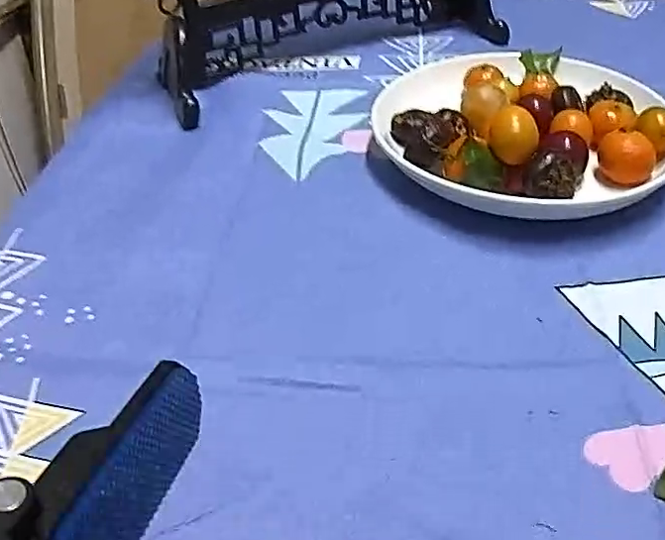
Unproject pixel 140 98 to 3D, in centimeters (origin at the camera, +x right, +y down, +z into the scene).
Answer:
(-21.5, -17.9, 62.5)

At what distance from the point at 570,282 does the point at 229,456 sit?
0.752ft

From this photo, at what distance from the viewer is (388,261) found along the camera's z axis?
396mm

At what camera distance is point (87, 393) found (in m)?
0.33

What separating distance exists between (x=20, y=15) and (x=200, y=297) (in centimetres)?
149.4

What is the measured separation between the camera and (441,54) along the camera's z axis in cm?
64.9

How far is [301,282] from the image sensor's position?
15.27 inches

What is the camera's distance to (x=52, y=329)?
367 mm

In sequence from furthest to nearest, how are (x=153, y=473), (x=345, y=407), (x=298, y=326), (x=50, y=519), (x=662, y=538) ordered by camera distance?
(x=298, y=326), (x=345, y=407), (x=662, y=538), (x=153, y=473), (x=50, y=519)

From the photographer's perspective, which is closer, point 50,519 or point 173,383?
point 50,519

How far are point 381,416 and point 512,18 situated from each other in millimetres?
624

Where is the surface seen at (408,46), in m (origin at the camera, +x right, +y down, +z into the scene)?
(0.085, -0.262, 0.678)

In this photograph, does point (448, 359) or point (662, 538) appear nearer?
point (662, 538)

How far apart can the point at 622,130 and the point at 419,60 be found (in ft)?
0.96

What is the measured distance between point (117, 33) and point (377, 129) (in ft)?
3.94

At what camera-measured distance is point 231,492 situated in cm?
27.9

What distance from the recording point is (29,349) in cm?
35.4

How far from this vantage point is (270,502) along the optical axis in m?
0.27

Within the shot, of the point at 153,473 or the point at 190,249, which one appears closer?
the point at 153,473

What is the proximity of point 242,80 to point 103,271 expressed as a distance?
0.31m

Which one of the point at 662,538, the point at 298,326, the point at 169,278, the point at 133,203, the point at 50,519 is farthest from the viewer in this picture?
the point at 133,203

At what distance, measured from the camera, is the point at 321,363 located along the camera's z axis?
1.108 ft

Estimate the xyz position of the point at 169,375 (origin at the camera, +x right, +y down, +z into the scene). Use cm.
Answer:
(-3.1, 2.0, 11.1)
